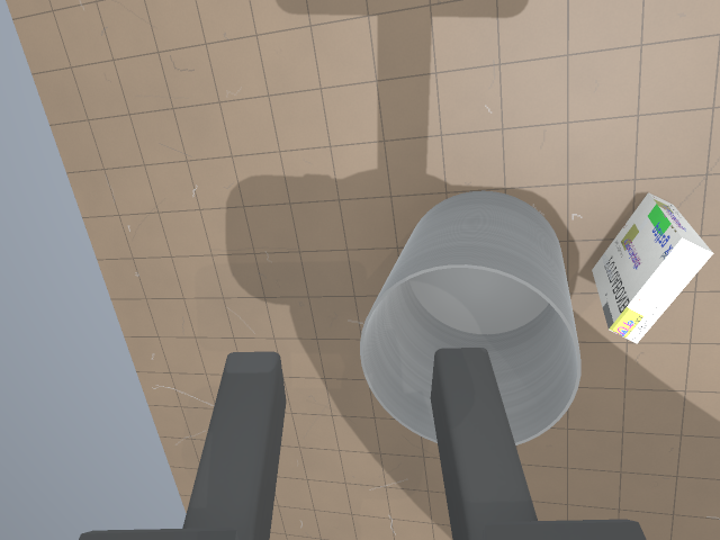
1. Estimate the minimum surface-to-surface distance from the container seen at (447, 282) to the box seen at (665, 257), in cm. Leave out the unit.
1.1
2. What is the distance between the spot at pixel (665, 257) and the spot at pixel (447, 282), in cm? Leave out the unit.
9.5
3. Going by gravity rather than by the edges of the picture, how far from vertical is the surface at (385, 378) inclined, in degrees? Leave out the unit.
0
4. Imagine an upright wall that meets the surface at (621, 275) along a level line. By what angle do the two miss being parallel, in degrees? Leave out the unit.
0
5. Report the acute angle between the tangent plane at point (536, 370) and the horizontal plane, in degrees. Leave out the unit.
90
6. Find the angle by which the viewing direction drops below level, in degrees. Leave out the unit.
61
